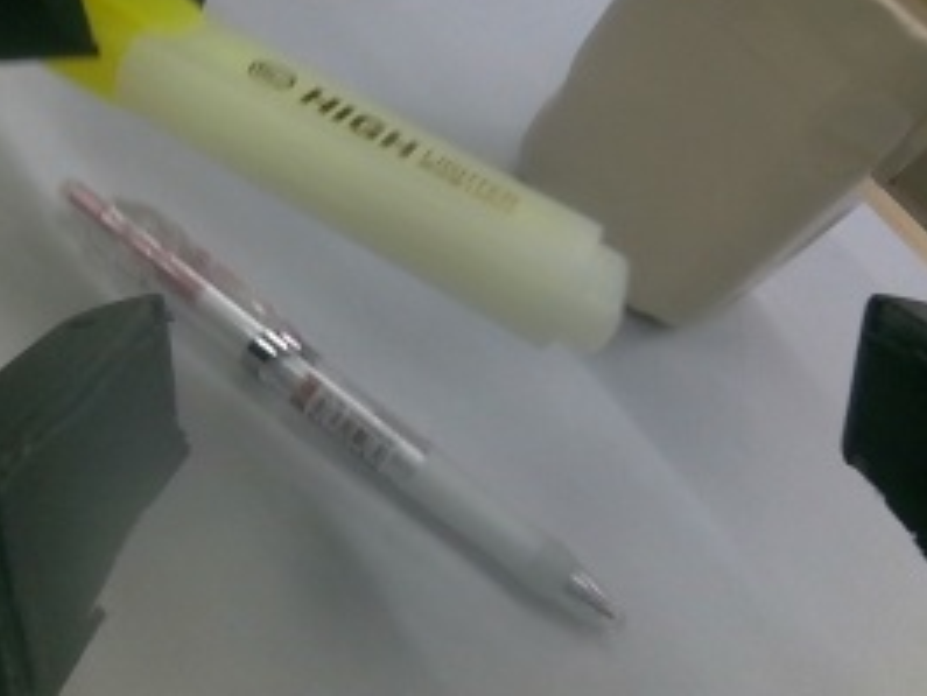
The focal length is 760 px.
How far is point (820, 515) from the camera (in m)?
0.214
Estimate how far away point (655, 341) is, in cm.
23.0
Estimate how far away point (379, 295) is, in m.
0.192
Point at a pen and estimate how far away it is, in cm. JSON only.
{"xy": [138, 239], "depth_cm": 16.0}
